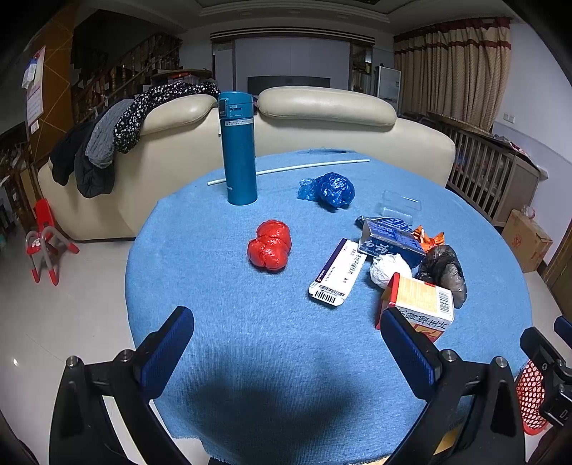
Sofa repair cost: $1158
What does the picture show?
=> A robot's or hand-held gripper's black jaws reach over a blue-covered table with boxes, crumpled bags and a tall cylinder, in a living room with a sofa.
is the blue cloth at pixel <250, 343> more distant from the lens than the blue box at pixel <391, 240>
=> no
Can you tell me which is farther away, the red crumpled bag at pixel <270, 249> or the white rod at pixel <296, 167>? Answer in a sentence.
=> The white rod is further away.
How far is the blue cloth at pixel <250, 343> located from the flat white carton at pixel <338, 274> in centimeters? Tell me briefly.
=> Best guess: 14.2 centimetres.
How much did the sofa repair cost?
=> $1158
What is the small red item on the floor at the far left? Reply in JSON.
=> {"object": "small red chair"}
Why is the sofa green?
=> The sofa isn't green; it is cream-coloured.
